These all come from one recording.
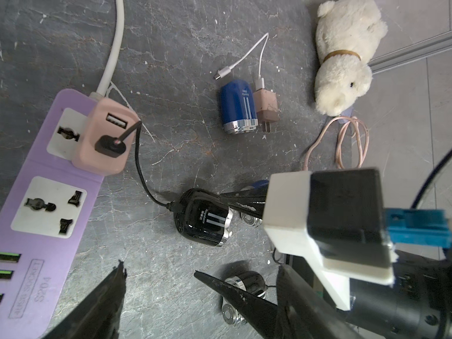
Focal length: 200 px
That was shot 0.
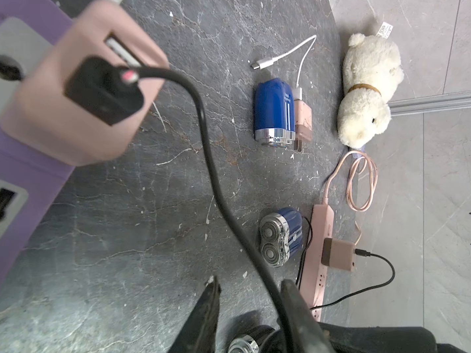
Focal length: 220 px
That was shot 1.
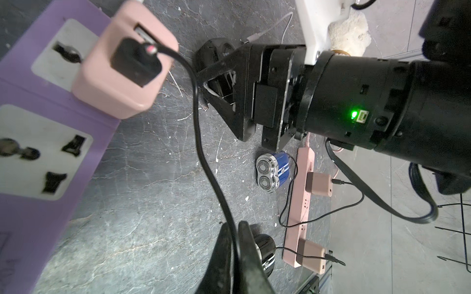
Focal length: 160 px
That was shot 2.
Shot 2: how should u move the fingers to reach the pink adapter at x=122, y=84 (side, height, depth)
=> Left: 4.4 centimetres, then up: 7.7 centimetres, then forward: 0.4 centimetres
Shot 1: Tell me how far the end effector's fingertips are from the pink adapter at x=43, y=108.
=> About 9.1 centimetres
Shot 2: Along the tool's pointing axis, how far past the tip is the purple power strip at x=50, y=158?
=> About 0.6 centimetres
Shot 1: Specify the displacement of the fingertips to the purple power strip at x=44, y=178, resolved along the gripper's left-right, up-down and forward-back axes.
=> Left: 8.0 centimetres, then up: 4.7 centimetres, then forward: 1.3 centimetres
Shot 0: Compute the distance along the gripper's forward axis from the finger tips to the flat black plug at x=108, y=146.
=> About 4.5 centimetres
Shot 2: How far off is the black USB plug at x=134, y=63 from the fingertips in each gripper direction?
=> Left: 3.3 centimetres, then up: 8.5 centimetres, then back: 0.3 centimetres
